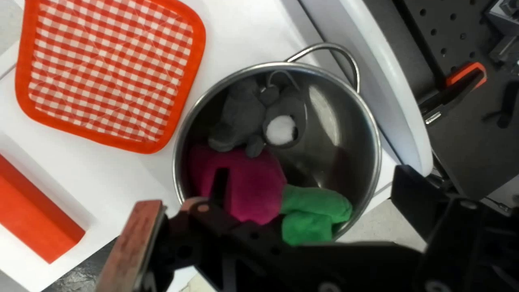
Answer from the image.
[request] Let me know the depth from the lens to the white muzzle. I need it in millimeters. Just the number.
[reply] 200
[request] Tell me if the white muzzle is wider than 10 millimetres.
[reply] yep
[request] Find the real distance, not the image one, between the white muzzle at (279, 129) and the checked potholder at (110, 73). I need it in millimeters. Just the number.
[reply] 123
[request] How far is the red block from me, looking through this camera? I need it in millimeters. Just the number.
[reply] 212
